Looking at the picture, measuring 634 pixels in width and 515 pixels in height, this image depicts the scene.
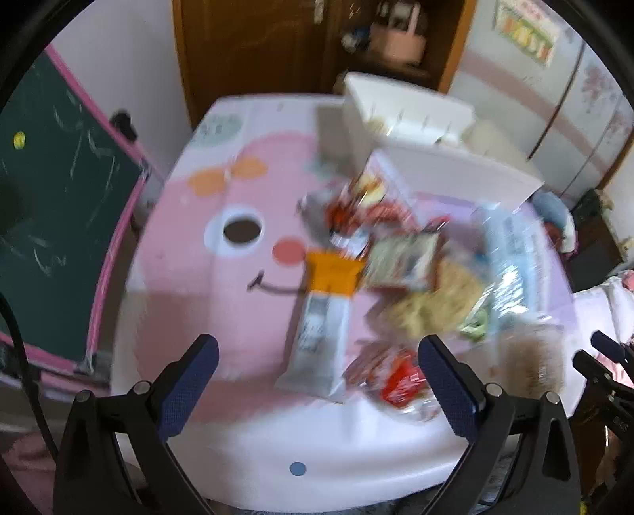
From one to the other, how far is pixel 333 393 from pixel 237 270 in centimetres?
14.4

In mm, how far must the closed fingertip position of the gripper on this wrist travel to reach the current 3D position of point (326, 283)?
81

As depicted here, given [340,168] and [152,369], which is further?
[340,168]

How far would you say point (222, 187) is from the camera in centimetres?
28.5

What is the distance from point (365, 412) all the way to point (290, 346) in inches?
3.37

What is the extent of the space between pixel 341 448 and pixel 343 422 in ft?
0.078

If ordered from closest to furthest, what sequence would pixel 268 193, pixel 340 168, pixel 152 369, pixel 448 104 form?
pixel 152 369, pixel 268 193, pixel 340 168, pixel 448 104

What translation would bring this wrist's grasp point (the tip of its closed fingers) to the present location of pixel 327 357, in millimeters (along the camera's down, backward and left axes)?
(32, -45, -9)

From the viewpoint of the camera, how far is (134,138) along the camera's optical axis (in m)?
0.408

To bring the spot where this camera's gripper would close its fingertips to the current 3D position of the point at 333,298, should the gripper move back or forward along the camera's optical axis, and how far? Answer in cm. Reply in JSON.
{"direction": "forward", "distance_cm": 6.9}

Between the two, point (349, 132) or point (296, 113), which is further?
point (296, 113)

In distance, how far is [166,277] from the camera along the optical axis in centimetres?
21.9

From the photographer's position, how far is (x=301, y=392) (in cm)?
17.5

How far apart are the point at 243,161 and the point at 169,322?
0.772ft

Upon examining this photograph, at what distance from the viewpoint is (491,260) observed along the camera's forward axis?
0.213m

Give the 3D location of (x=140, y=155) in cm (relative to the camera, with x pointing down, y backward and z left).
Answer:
(-28.2, -44.4, 43.9)

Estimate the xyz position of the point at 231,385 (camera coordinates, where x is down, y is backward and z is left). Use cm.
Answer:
(9.7, -17.7, 7.0)

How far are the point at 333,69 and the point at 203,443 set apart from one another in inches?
62.62

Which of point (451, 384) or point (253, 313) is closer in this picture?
point (451, 384)

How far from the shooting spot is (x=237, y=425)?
161 millimetres

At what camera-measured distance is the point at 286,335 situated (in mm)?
203

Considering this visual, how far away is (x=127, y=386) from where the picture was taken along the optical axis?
0.523 feet

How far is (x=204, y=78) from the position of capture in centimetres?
101.5

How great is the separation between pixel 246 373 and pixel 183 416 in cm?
12.1

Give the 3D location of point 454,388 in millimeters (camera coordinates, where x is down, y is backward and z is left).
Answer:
(44, -71, -51)

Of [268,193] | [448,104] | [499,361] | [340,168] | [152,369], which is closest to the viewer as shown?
[152,369]

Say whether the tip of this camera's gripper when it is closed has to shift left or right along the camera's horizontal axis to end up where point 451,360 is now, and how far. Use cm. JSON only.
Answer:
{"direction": "right", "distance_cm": 5.4}
